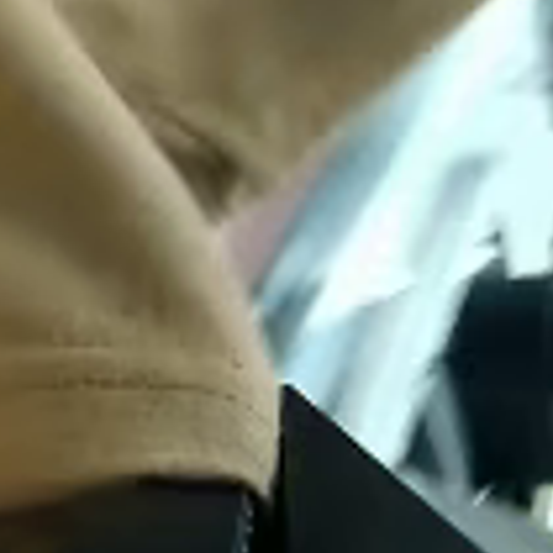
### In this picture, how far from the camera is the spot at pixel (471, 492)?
Looks like 840 mm.

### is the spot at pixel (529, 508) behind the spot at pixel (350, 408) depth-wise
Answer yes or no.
Yes.

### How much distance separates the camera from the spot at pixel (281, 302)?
It's about 655 mm away.

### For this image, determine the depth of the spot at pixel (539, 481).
The camera is 821 mm from the spot at pixel (539, 481).

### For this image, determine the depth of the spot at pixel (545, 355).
774 mm.

